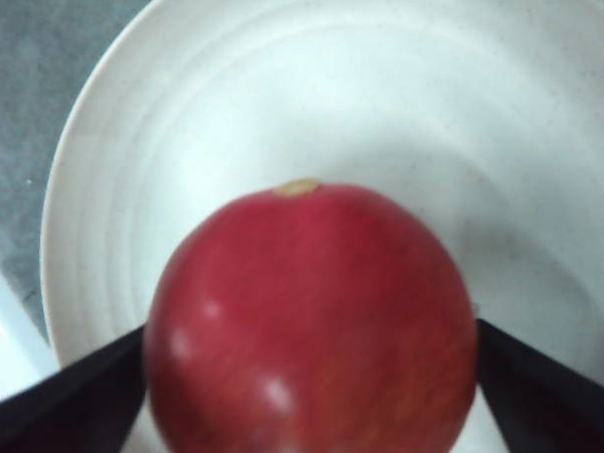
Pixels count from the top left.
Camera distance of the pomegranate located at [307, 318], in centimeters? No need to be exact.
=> Approx. 8 centimeters.
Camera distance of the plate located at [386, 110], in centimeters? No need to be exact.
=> Approx. 14 centimeters.
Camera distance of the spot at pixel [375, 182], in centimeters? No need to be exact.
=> Approx. 14 centimeters.
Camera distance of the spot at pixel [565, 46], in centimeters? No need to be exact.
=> Approx. 10 centimeters.
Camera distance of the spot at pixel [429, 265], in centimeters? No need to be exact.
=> Approx. 9 centimeters.
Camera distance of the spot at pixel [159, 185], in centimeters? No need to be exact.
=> Approx. 16 centimeters.
